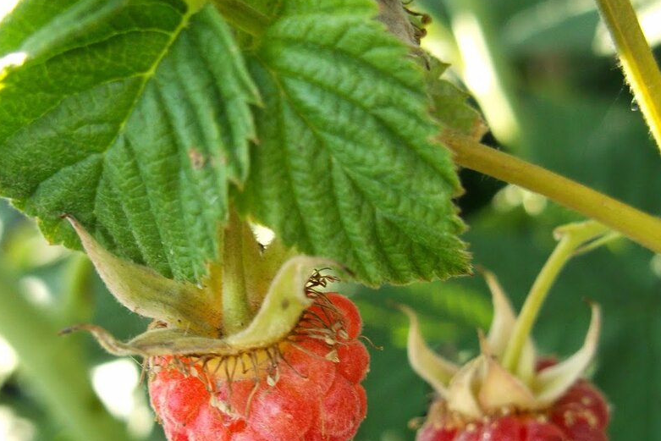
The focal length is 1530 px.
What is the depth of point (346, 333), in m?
0.13
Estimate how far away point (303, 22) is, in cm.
12.0
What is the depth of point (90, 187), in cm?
12.3
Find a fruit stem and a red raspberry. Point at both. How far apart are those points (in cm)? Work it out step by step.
Fruit stem: pixel (543, 288), depth ≈ 14.8 cm
Red raspberry: pixel (269, 405), depth ≈ 12.9 cm
Gap across the image ≈ 2.7 cm
Depth gap = 14.8 - 12.9 = 1.9 cm
Distance = √(gap across the image² + depth gap²) = √(2.7² + 1.9²) = 3.3 cm
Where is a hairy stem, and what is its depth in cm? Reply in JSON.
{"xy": [234, 275], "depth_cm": 12.6}
